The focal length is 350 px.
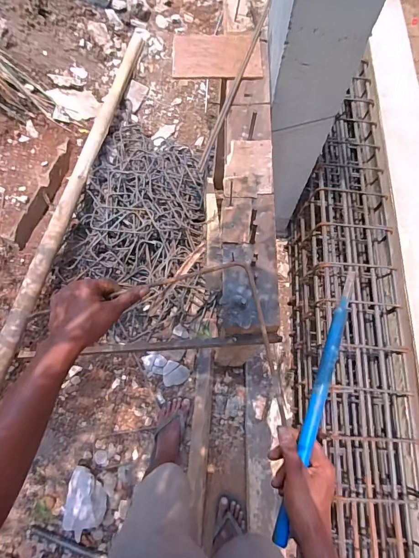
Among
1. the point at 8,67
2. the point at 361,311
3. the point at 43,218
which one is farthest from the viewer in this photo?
the point at 8,67

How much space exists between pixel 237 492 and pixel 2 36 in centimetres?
237.8

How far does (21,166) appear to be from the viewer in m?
1.597

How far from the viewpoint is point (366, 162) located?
138.3 centimetres

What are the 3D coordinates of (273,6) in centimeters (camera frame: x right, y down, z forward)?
(18.1, -77.7, 98.4)

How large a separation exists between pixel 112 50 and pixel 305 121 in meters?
1.723

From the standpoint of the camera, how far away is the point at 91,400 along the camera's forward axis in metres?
1.377

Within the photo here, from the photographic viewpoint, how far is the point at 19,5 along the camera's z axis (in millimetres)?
1831

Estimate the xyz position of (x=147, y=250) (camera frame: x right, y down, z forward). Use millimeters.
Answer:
(-276, -129, 1533)

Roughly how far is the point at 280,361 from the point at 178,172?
1016 mm

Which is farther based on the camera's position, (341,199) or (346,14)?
(341,199)

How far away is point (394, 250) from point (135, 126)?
1.439 meters

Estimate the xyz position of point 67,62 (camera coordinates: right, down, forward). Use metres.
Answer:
(-0.808, -1.231, 1.963)

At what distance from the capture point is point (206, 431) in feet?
4.465

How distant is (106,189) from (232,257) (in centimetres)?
106.7

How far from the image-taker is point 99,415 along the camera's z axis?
1.365 m

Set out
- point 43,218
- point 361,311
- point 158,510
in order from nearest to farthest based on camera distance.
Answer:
point 158,510 < point 361,311 < point 43,218

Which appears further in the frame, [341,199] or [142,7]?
[142,7]

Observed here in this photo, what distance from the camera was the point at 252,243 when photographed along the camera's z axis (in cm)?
79.1

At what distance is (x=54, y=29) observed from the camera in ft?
6.520

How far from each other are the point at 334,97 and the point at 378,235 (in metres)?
0.552

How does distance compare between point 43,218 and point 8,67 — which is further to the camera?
point 8,67

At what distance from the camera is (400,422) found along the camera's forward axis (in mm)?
1015
